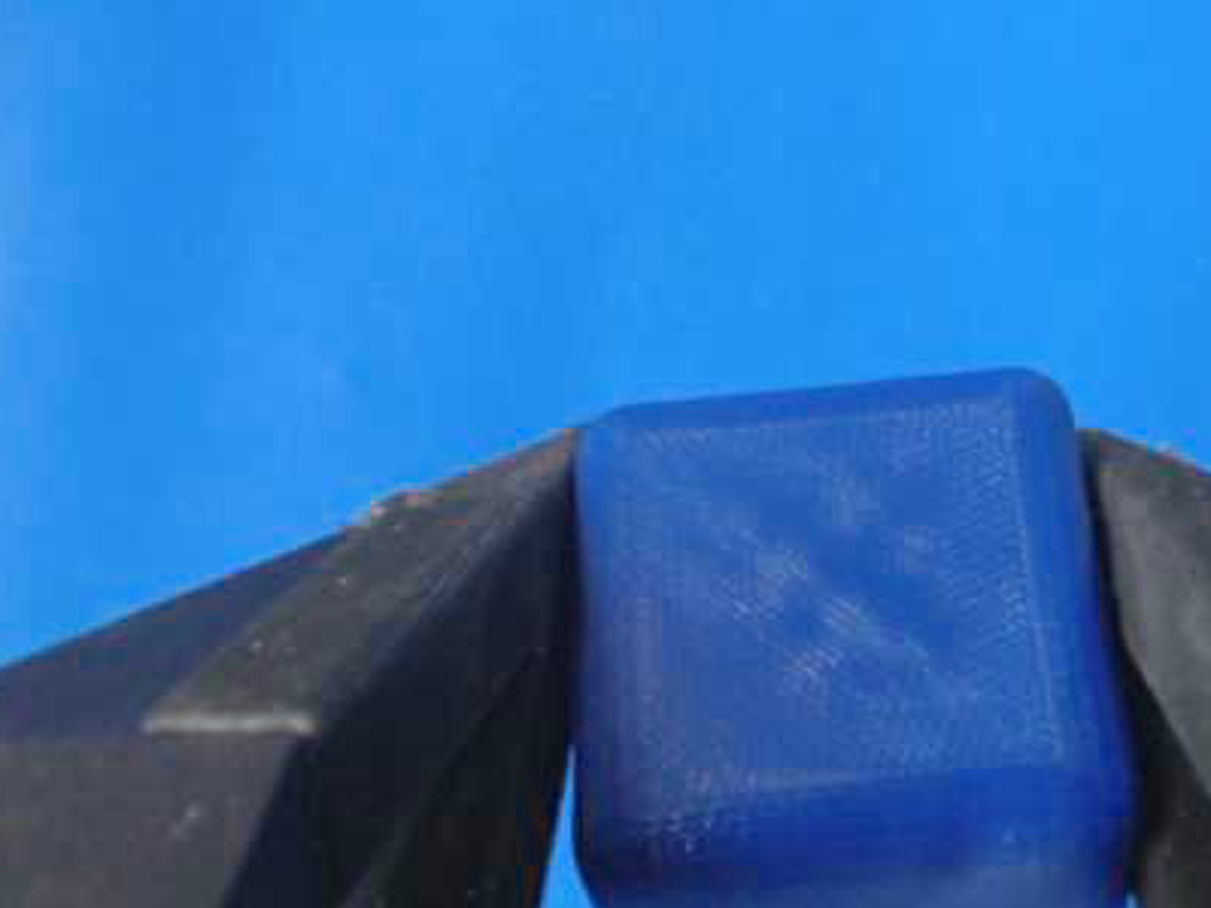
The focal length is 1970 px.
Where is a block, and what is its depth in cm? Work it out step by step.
Pixel: (848, 703)
Edge pixels: (575, 744), (1121, 690)
Apparent size = √((1121 - 575)² + (744 - 690)²) = 549 px
Real size ≈ 3.6 cm
Distance from the camera = focal length · real size / apparent size = 1970 · 3.6 / 549 = 12.9 cm
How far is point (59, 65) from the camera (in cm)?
28.2
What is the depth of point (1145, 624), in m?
0.129
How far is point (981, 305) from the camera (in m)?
0.289
